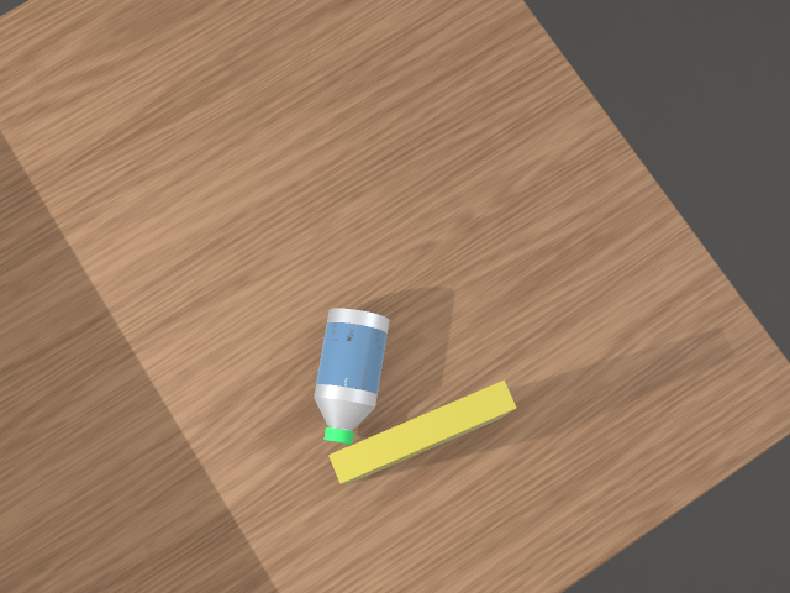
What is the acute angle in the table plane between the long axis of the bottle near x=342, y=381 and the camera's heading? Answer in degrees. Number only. 9
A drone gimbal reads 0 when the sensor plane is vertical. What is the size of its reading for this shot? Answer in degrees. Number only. 79
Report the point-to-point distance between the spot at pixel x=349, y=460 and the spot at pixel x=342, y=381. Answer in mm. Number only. 113
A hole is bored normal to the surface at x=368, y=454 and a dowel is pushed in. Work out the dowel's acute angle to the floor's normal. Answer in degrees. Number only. 0
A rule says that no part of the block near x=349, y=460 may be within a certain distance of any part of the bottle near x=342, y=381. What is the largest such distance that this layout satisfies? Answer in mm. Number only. 7
